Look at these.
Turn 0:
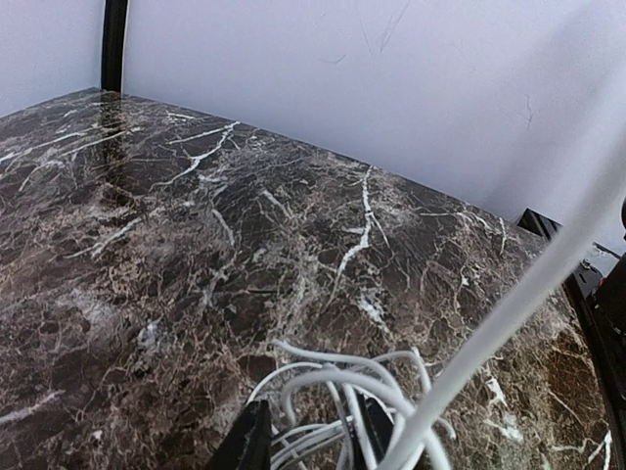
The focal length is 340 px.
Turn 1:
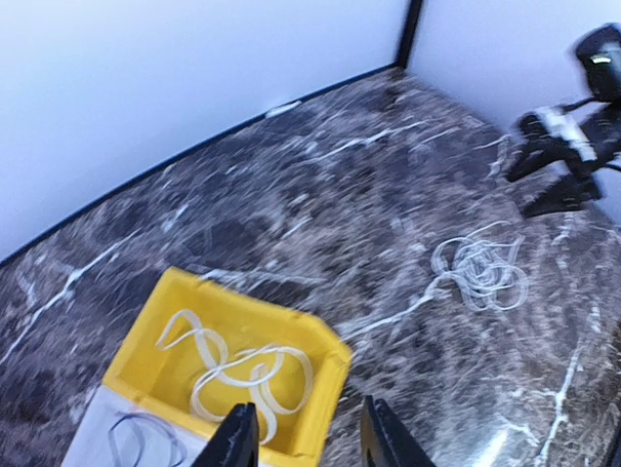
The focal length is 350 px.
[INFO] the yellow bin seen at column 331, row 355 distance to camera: 30 cm
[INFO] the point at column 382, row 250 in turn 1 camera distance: 42 cm
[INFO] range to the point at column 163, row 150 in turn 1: 50 cm
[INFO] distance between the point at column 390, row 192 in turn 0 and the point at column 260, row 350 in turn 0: 23 cm
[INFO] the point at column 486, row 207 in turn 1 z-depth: 49 cm
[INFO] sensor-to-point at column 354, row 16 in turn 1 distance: 59 cm
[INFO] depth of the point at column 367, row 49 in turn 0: 38 cm
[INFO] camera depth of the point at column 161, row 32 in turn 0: 45 cm
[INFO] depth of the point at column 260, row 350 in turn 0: 16 cm
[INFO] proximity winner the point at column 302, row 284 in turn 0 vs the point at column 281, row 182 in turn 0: The point at column 302, row 284 in turn 0
